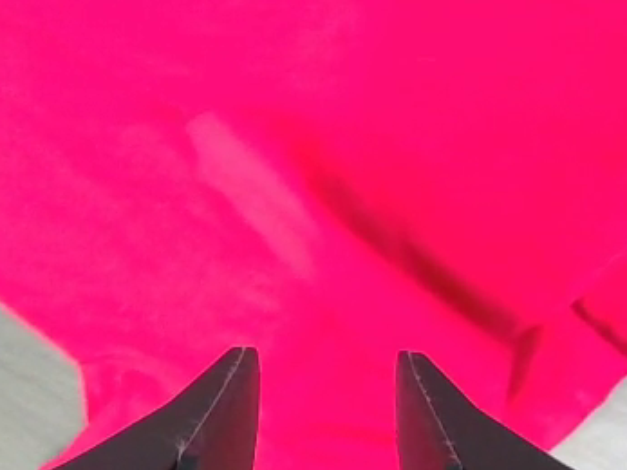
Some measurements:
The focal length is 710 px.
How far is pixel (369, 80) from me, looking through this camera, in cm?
32.2 cm
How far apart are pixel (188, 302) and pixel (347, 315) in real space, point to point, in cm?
9.3 cm
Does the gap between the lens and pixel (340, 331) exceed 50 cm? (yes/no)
no
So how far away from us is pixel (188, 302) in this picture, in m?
0.377 m
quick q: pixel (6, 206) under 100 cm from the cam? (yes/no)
yes
